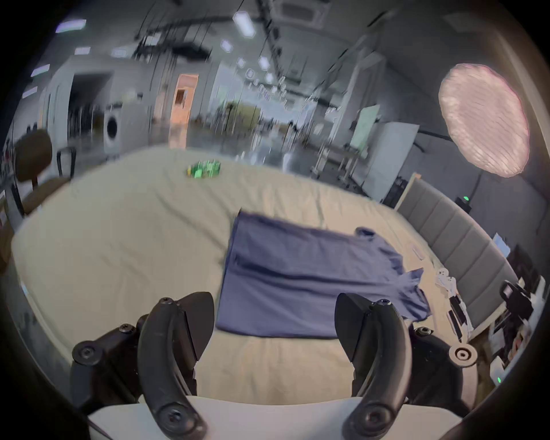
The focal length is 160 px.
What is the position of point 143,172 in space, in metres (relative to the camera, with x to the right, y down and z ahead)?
(-0.572, -0.212, 0.538)

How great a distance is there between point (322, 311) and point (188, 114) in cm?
792.8

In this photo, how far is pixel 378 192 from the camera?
9.118 feet

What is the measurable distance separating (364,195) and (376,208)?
100.34 inches

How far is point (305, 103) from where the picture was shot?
19.545ft

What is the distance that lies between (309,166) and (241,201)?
145.24 inches

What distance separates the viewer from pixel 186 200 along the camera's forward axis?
46.1cm

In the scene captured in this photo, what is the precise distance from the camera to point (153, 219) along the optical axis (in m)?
0.353

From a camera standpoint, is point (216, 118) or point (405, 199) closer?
point (405, 199)

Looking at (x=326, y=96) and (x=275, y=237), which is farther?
(x=326, y=96)

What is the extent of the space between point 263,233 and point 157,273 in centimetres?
27.3

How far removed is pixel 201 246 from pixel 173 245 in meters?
0.065

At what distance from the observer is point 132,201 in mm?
373

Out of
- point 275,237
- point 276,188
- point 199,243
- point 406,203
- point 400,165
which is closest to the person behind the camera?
point 199,243

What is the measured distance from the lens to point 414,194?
3.193 feet

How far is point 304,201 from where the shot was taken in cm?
70.6

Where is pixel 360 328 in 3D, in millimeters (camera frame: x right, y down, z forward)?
(46, 58, 68)

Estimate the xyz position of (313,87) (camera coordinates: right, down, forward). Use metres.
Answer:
(1.712, -5.912, 5.528)

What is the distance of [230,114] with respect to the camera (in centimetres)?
507.2

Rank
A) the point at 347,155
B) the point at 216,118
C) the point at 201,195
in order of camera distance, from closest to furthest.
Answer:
the point at 201,195 → the point at 347,155 → the point at 216,118

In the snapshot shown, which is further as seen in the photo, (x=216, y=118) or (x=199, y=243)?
(x=216, y=118)

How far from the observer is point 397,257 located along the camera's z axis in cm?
50.6

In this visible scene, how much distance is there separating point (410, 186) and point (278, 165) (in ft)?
8.154
